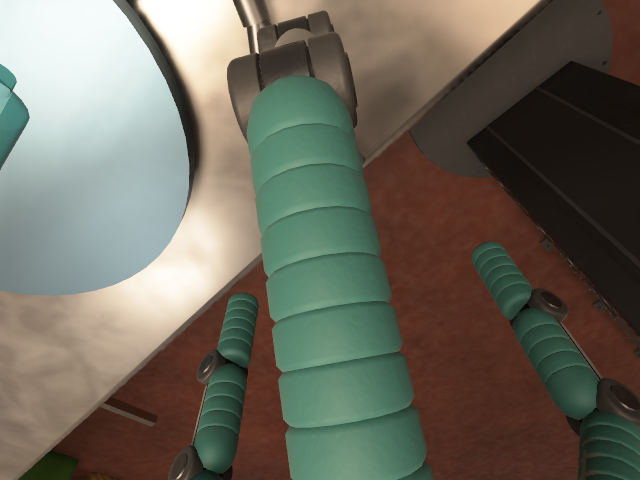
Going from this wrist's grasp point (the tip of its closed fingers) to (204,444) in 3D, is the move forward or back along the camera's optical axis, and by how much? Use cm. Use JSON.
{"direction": "back", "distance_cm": 3.8}

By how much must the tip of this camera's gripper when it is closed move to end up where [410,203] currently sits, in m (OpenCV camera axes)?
(0.290, -0.113, 1.116)

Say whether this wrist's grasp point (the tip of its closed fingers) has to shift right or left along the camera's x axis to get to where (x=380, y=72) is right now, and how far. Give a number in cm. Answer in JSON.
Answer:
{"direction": "right", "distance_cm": 2.5}

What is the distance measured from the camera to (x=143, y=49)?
0.688 ft

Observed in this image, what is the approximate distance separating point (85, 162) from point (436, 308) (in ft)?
4.98

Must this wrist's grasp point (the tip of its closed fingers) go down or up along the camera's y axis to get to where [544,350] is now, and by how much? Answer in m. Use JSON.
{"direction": "down", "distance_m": 0.048}

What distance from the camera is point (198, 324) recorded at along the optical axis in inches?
62.85

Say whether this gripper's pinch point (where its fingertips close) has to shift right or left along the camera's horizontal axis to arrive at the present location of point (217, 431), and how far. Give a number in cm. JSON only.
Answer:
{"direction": "left", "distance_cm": 4.9}

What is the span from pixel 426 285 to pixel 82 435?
197.2cm

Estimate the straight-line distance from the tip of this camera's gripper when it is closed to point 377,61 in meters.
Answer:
0.11

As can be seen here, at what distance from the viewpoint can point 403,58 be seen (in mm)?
231

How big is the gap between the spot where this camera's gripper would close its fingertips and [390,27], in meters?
0.12

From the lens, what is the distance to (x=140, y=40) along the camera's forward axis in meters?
0.21

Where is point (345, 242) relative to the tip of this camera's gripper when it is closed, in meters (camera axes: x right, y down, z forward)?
(-0.009, 0.009, -0.130)

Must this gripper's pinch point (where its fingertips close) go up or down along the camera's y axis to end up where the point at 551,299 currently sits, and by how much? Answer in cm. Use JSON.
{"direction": "down", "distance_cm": 3.3}

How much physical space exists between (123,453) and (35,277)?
2400 millimetres

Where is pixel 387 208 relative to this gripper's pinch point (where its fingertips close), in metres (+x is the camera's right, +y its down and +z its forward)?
(0.215, -0.097, 1.124)

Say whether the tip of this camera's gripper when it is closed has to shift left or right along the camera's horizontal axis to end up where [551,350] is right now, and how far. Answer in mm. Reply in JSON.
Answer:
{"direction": "right", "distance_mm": 68}

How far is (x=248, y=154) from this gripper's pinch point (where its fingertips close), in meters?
0.12

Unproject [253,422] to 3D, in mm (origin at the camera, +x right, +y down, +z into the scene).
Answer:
(-352, 965, 2047)
